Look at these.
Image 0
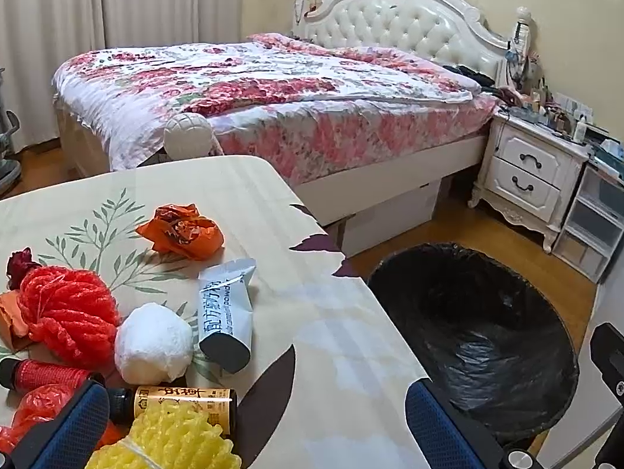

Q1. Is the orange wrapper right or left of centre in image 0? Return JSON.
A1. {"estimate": "left"}

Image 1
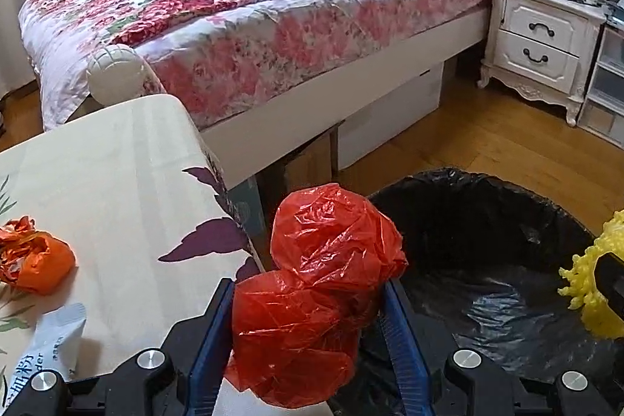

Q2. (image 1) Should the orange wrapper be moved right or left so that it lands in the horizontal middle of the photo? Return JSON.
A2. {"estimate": "right"}

